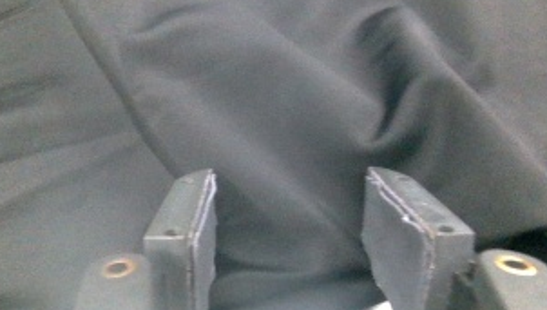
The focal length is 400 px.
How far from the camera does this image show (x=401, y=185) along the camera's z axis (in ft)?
0.286

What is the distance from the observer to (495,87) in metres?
0.124

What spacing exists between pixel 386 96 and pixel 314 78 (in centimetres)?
2.3

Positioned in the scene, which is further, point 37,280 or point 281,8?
point 281,8

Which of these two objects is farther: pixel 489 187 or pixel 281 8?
pixel 281 8

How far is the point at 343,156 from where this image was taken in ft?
0.351

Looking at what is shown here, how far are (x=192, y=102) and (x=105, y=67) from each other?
43 mm

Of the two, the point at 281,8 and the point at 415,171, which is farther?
the point at 281,8

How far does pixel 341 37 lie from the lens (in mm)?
141

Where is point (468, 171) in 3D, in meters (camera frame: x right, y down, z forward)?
(0.050, 0.004, 0.103)

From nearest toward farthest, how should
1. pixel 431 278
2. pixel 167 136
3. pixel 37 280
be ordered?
pixel 431 278 → pixel 37 280 → pixel 167 136

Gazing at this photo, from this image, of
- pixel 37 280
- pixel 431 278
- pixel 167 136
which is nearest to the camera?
pixel 431 278

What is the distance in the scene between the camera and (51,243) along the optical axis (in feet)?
0.326

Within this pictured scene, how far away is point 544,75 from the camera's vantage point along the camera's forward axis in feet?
0.415

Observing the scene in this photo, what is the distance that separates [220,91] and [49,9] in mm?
93

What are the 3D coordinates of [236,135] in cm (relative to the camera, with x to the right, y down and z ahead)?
(-1.1, -0.6, 11.4)

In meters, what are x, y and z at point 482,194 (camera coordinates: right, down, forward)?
(0.052, 0.010, 0.100)

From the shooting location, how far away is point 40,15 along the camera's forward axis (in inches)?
6.34

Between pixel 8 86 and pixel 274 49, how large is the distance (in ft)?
0.326

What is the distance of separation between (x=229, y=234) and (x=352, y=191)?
0.111ft

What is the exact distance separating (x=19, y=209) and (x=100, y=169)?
24 millimetres

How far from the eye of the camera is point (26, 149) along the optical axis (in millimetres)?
121

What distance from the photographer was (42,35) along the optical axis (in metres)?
0.156
